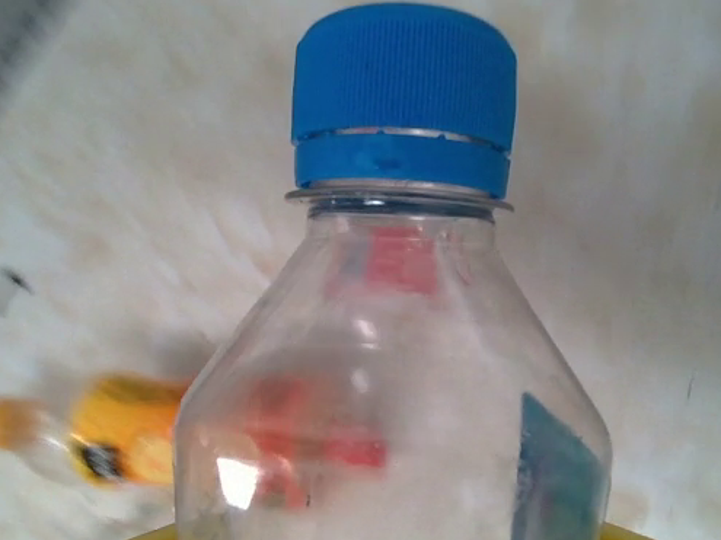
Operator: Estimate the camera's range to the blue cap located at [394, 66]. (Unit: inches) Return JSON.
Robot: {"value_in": 2.6}
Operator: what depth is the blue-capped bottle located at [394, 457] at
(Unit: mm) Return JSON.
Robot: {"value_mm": 61}
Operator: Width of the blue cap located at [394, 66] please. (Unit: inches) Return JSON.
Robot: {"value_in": 0.8}
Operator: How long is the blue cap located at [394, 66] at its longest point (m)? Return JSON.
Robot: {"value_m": 0.029}
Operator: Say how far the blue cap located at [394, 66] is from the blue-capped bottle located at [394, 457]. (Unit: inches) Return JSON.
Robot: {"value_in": 1.8}
